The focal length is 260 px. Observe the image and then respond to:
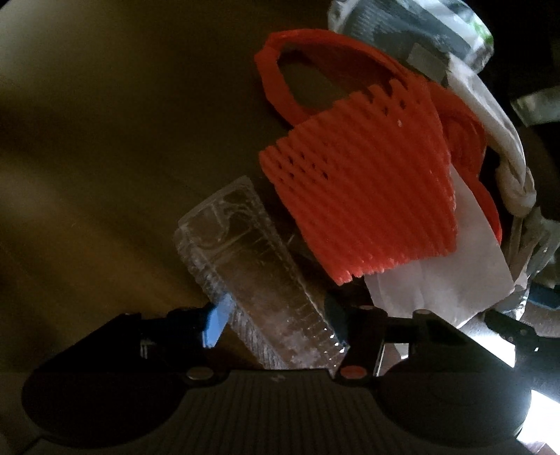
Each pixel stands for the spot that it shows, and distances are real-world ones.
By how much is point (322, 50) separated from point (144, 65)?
0.113 m

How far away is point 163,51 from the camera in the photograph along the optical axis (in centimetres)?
12.7

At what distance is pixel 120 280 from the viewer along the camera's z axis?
0.483 ft

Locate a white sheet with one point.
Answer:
(445, 277)

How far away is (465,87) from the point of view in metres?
0.122

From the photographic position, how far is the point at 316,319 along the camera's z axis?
0.154m

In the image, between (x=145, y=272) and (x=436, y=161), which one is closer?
(x=436, y=161)

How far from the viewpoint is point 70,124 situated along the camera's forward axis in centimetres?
12.9

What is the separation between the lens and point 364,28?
0.412ft

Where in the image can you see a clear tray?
[252,277]

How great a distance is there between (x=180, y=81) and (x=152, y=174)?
59 millimetres

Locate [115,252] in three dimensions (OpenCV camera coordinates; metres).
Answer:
(-0.103, 0.013, 0.144)

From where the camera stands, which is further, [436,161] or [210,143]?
[210,143]

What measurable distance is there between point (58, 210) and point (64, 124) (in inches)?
2.46

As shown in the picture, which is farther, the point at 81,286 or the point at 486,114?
the point at 81,286

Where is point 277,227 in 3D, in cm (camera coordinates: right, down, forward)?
(0.0, -0.3, 14.7)

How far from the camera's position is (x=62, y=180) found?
0.443 feet

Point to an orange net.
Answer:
(364, 196)

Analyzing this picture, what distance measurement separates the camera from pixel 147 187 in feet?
0.458

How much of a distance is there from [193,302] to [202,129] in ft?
0.339
